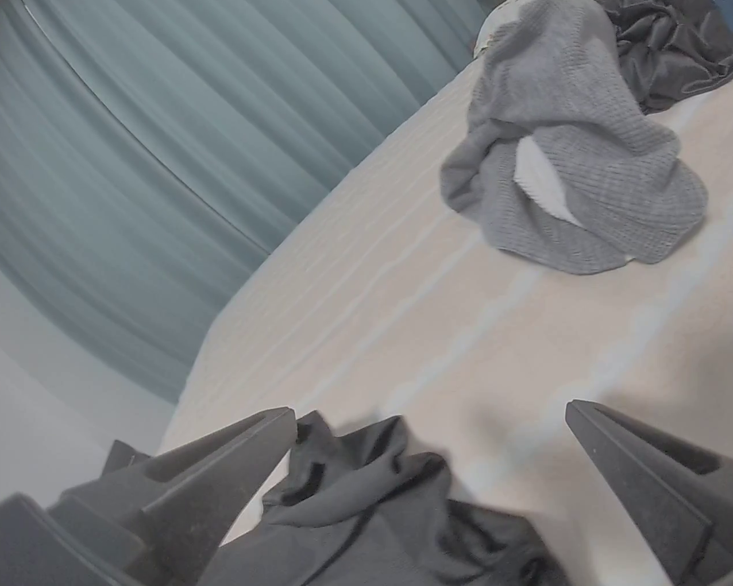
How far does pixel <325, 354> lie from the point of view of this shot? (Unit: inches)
12.7
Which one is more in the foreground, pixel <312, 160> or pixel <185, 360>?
pixel <312, 160>
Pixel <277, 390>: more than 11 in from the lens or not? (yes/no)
Yes.
